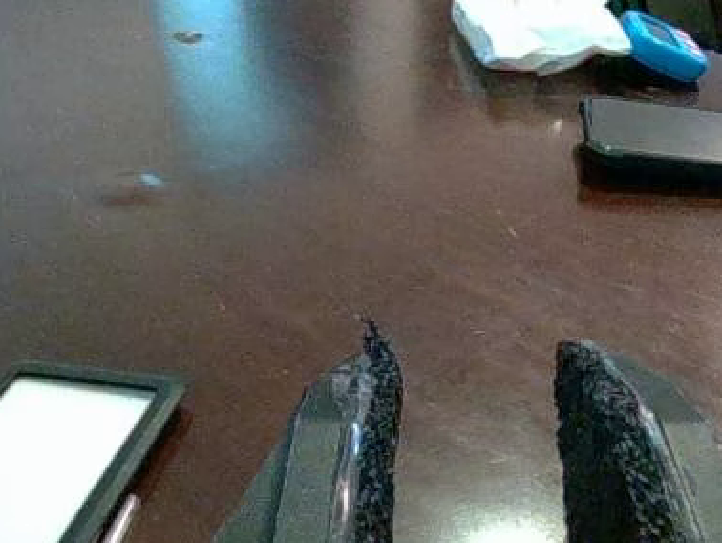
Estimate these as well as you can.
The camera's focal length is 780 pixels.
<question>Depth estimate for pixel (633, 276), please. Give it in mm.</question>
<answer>Pixel (633, 276) sits about 317 millimetres away.</answer>
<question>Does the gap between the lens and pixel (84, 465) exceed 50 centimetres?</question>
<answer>No</answer>
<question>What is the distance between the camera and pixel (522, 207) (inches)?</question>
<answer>Close to 14.7 inches.</answer>
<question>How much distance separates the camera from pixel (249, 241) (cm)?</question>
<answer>Around 35.1 centimetres.</answer>
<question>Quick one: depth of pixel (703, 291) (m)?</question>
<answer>I'd estimate 0.306 metres.</answer>
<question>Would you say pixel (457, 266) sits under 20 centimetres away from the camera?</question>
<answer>No</answer>
